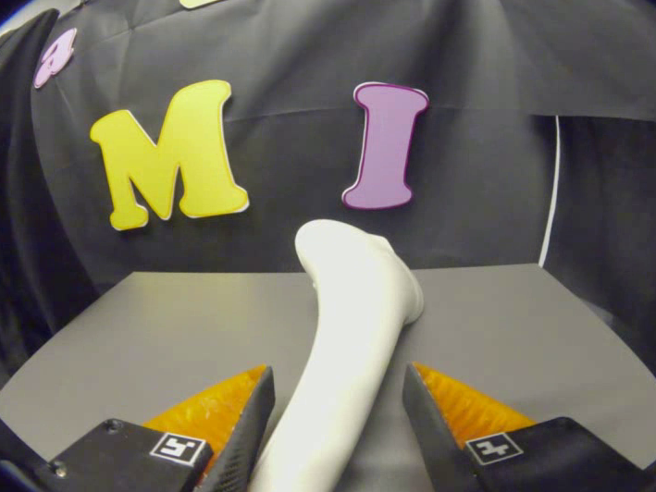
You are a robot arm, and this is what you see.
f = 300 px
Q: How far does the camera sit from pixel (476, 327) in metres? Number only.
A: 0.176
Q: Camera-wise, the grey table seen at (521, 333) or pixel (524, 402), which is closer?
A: pixel (524, 402)
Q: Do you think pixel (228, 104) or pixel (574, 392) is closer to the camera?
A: pixel (574, 392)
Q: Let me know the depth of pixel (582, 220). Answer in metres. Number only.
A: 0.418
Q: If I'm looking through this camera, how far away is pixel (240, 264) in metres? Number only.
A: 0.630
